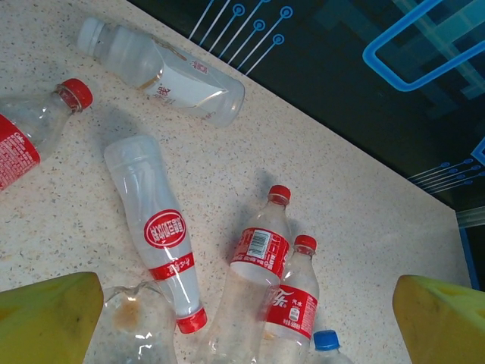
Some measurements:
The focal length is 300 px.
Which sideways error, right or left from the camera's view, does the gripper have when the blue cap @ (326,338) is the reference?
Left
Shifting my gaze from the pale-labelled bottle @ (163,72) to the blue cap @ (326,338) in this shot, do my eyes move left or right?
Right
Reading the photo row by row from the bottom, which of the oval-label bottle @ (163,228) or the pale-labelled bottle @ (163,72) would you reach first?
The oval-label bottle
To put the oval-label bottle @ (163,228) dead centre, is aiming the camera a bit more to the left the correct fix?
Yes
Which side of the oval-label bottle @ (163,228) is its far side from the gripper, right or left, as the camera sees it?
Left
